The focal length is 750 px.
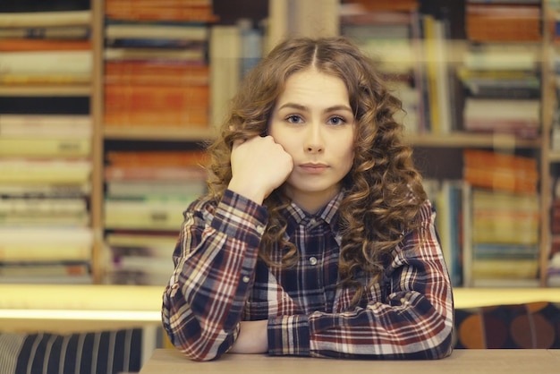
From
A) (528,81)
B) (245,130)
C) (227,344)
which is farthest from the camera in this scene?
(528,81)

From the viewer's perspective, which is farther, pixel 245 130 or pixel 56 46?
pixel 56 46

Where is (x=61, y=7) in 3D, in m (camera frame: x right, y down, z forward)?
(-0.70, -0.58, 2.42)

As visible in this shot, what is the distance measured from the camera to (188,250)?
1.44m

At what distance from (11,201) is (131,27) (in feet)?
2.29

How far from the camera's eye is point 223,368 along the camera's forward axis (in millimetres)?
1201

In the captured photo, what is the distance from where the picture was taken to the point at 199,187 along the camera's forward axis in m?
2.48

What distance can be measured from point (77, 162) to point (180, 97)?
400 millimetres

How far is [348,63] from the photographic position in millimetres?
1551

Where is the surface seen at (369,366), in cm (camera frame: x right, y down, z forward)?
(14, 29, 121)

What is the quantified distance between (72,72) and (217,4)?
1.69 feet

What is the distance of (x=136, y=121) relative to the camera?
2445 millimetres

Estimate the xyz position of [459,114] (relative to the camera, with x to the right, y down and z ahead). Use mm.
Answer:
(577, -232, 2426)

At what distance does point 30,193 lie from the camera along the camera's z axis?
2484 millimetres

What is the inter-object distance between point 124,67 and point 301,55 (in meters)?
1.04

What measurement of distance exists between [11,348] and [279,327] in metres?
0.78

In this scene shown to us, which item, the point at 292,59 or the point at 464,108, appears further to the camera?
the point at 464,108

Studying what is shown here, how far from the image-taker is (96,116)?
244cm

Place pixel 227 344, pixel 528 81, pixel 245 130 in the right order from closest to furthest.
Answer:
1. pixel 227 344
2. pixel 245 130
3. pixel 528 81

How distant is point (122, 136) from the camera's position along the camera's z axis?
2455mm

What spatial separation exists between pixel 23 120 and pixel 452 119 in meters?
1.40

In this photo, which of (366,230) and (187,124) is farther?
(187,124)

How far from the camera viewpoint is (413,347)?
4.19 ft
